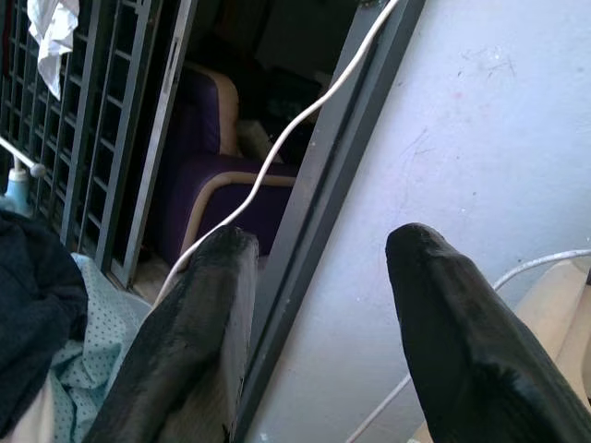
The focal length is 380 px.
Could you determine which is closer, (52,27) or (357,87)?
(357,87)

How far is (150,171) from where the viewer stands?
1270mm

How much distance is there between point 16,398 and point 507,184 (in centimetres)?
58.7

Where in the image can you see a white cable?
(272,155)

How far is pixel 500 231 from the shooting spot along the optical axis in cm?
54.4

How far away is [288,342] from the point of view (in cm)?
80.9

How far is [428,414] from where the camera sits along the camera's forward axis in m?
0.073

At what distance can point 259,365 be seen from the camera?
0.805 meters

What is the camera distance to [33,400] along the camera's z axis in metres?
0.246

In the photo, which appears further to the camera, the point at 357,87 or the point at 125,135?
the point at 125,135

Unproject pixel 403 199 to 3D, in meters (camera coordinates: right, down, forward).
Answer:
(0.184, -0.031, 0.634)

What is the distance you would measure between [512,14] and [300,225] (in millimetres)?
452

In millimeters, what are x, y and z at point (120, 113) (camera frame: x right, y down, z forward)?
(-562, -336, 1209)

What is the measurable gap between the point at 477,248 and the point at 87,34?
1229mm

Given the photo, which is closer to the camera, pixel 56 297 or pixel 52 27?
pixel 56 297

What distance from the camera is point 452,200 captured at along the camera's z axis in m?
0.583

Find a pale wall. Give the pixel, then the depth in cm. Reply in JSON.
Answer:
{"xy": [480, 121], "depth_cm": 55.0}

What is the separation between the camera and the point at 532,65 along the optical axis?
504 millimetres

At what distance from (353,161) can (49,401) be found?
0.535 m
